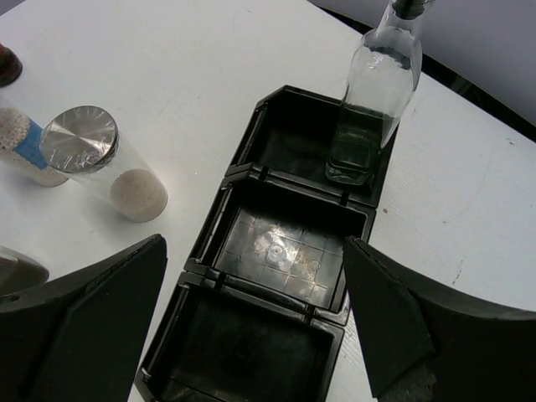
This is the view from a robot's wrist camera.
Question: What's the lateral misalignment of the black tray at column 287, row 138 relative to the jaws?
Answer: About 3.2 centimeters right, I think.

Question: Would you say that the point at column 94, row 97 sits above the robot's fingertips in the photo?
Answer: Yes.

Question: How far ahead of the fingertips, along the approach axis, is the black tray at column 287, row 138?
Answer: That'd be 28.0 centimeters.

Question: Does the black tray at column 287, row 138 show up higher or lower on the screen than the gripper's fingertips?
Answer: The black tray at column 287, row 138 is higher in the photo.

